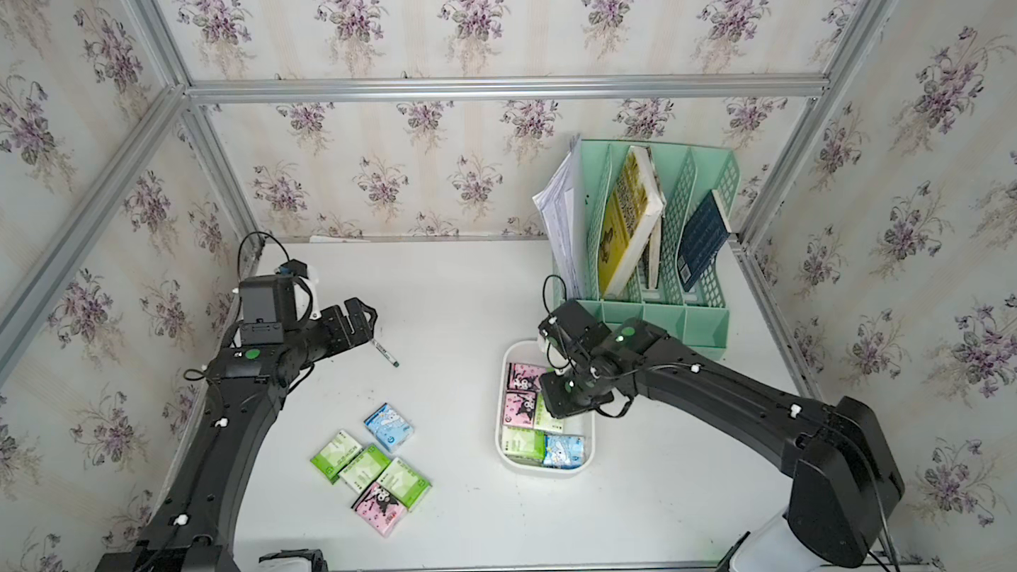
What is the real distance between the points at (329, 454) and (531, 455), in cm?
33.9
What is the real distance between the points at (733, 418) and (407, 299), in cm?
85.1
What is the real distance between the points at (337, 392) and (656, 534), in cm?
60.7
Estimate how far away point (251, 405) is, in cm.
51.9
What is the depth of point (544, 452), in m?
0.871
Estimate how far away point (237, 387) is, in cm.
53.4
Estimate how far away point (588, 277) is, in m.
1.141
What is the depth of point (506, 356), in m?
0.951
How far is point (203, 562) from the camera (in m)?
0.392
